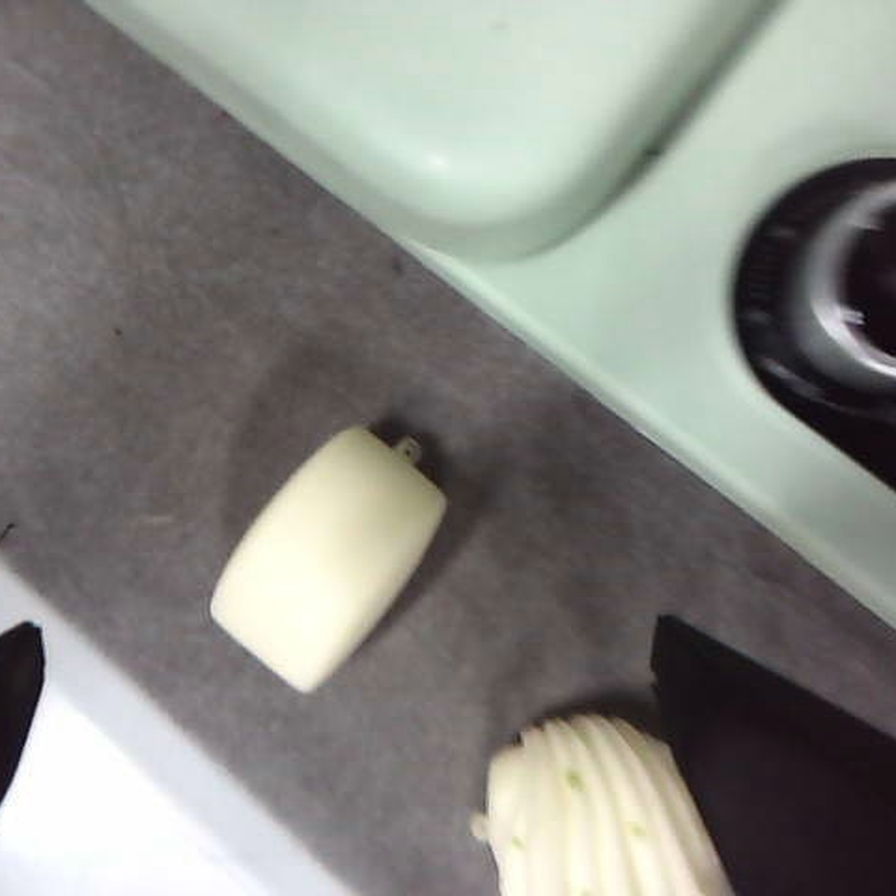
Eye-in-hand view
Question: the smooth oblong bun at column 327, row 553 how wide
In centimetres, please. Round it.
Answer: I'd say 4 cm.

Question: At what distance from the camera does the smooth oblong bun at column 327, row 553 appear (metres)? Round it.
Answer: I'd say 0.19 m.

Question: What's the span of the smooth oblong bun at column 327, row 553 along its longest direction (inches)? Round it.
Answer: around 3 in

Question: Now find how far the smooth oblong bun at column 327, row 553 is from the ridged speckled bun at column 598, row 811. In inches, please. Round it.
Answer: Estimated: 3 in.

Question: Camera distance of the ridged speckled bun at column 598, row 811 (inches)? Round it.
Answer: I'd say 7 in.

